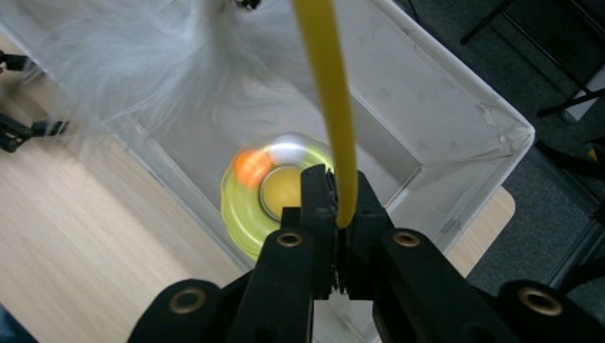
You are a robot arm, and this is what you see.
Looking at the surface at (270, 276) and the surface at (371, 47), what sits nearer the lens is the surface at (270, 276).
Looking at the surface at (353, 225) and the surface at (169, 140), what sits nearer the lens is the surface at (353, 225).
The camera sees the surface at (113, 245) at a depth of 16 in.
The depth of the surface at (110, 297) is 16 in.
In this image, the depth of the surface at (161, 102) is roughly 17 in.
The Euclidean distance from the surface at (113, 245) to the surface at (371, 47) measures 17 in.
